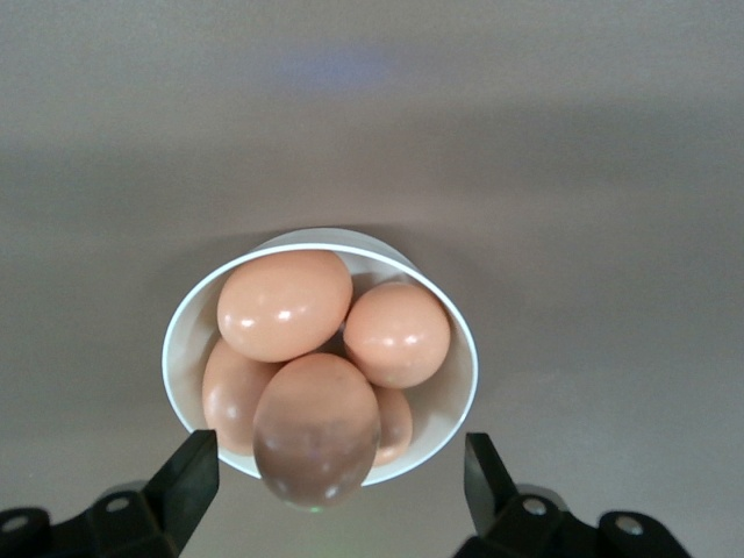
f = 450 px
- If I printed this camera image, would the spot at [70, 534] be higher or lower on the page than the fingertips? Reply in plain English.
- In the camera image, the spot at [70, 534] appears lower than the fingertips.
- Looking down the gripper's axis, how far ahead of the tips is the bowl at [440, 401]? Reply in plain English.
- The approach depth from the fingertips to the bowl at [440, 401] is about 2.7 centimetres.
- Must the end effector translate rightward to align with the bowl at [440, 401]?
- yes
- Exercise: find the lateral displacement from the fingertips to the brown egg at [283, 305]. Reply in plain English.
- Measured sideways from the fingers, the position of the brown egg at [283, 305] is 2.1 centimetres left.
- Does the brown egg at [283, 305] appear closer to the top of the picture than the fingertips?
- Yes.
